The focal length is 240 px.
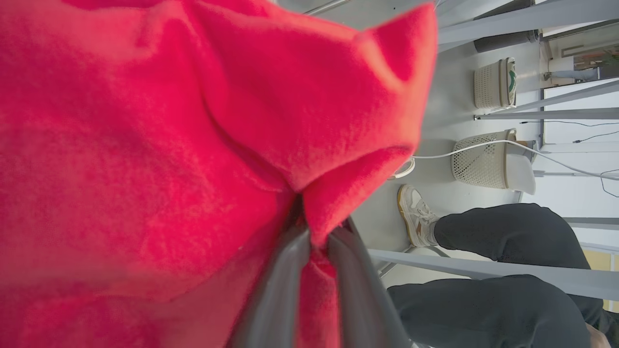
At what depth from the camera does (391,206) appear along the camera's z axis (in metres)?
0.966

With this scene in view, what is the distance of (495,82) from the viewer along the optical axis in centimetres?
126.3

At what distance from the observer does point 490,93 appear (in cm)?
129.7
